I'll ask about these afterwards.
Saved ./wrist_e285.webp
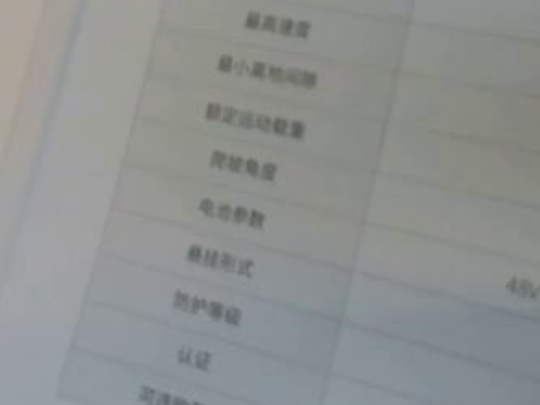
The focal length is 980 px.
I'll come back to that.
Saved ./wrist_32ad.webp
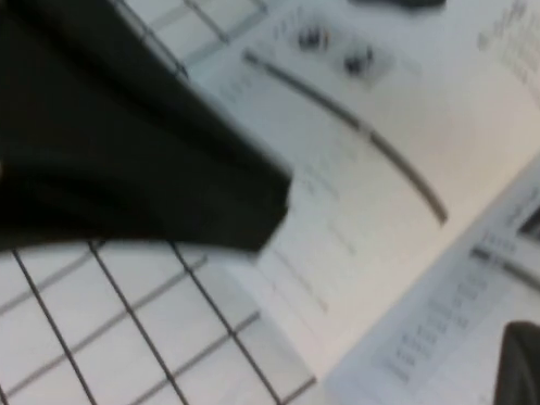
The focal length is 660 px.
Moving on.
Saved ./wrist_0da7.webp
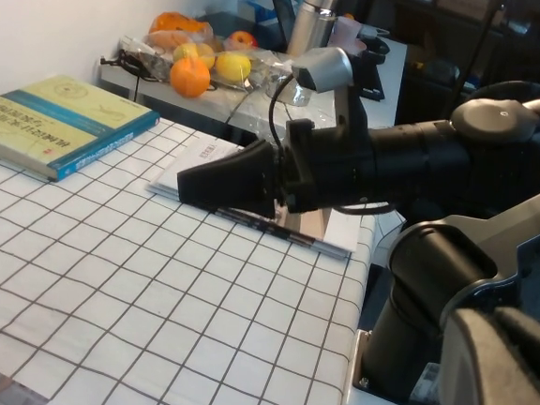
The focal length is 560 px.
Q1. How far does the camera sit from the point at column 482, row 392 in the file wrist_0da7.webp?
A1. ~8.1 centimetres.

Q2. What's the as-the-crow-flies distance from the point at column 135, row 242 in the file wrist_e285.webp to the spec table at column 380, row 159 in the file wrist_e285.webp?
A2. ~4.7 centimetres.

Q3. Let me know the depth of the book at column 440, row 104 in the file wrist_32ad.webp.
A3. ~41.0 centimetres.

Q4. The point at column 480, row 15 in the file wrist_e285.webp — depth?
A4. ~16.1 centimetres.

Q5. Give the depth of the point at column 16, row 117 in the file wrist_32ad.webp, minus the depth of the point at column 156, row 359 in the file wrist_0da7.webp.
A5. -41.3 centimetres.

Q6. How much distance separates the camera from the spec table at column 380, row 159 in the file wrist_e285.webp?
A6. ~16.5 centimetres.

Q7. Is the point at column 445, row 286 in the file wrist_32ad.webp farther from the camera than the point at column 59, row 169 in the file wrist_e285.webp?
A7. Yes.

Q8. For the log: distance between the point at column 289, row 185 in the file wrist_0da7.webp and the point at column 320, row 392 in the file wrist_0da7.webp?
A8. ~26.3 centimetres.

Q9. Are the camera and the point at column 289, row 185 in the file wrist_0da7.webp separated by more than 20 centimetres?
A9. Yes.

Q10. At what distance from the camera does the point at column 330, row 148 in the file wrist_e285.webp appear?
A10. ~16.9 centimetres.

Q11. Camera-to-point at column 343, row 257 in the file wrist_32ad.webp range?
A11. ~37.0 centimetres.

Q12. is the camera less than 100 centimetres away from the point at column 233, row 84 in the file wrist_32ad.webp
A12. Yes.

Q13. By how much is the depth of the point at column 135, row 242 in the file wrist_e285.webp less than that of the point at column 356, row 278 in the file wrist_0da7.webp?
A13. 54.8 centimetres.

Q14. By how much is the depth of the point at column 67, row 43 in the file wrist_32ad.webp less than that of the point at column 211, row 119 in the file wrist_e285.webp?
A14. 4.8 centimetres.

